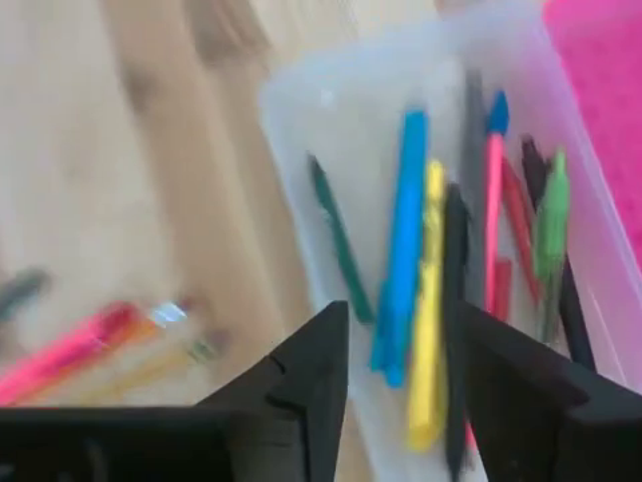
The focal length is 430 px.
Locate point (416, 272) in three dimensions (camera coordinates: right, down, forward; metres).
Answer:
(0.046, 0.015, 0.204)

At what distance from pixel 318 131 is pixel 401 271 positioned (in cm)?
8.4

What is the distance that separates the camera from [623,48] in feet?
0.697

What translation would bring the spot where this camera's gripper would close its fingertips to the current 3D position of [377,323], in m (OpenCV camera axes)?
(0.007, 0.020, 0.099)

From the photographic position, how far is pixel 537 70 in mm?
191

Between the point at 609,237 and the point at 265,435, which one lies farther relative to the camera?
the point at 609,237

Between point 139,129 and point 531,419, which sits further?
point 139,129

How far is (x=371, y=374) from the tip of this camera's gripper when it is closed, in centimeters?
11.4

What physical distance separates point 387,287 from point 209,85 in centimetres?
14.4

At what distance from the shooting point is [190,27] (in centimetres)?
24.5

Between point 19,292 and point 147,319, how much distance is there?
0.070m

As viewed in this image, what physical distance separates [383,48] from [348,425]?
19.6cm

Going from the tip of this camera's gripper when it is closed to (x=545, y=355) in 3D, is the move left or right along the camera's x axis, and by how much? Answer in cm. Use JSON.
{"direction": "right", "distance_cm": 1.9}

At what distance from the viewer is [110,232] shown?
0.237 m

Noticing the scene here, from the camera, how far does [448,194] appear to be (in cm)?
20.7

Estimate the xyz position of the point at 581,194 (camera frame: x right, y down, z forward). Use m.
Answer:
(0.117, -0.021, 0.184)

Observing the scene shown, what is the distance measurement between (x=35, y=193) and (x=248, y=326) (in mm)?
135

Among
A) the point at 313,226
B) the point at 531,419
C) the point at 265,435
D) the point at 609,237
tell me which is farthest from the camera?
the point at 313,226

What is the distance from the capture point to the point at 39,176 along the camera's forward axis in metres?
0.245

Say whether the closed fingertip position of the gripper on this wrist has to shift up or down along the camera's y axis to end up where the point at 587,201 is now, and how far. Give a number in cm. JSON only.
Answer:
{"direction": "up", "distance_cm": 3.7}

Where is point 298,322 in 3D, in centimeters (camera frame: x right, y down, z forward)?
(-1.1, 4.1, 22.1)

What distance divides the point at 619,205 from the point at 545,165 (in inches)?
1.85

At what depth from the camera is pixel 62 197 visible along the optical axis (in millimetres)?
242

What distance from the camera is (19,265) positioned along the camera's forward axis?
0.788ft

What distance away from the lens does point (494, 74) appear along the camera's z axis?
21.1 centimetres

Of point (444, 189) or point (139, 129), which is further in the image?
point (139, 129)

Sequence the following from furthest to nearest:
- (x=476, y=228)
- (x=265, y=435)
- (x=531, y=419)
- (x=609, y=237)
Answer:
1. (x=476, y=228)
2. (x=609, y=237)
3. (x=531, y=419)
4. (x=265, y=435)
